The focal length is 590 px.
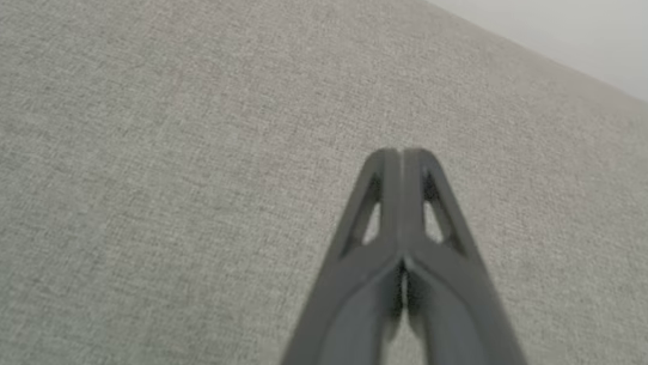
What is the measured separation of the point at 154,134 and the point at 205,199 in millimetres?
38

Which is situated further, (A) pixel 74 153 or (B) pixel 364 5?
(B) pixel 364 5

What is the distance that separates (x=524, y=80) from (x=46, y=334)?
331mm

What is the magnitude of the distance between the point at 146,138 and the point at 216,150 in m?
0.028

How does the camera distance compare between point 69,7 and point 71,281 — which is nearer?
point 71,281

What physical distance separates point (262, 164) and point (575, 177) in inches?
7.43

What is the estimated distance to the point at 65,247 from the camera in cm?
21.6

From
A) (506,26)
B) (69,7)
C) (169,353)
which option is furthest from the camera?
(506,26)

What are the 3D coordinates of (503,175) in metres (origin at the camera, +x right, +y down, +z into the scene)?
(0.098, -0.003, 0.314)

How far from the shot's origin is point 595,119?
1.333 feet

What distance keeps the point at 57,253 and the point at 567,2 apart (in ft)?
2.022

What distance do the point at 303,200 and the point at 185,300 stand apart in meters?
0.064

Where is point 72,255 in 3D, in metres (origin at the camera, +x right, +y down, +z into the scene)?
(-0.082, 0.023, 0.215)

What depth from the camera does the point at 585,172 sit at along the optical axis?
34.4 centimetres

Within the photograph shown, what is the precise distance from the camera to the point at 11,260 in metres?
0.208

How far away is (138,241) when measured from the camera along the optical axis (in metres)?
0.225

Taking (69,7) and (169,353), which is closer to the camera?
(169,353)

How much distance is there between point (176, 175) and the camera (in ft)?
0.811

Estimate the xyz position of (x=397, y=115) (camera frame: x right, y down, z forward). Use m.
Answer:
(0.040, -0.036, 0.318)

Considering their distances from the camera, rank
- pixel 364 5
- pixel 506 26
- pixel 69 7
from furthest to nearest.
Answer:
pixel 506 26
pixel 364 5
pixel 69 7

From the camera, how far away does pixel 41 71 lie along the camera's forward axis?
0.262 m

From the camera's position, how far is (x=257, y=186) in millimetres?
256

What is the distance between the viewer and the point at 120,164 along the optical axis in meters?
0.242
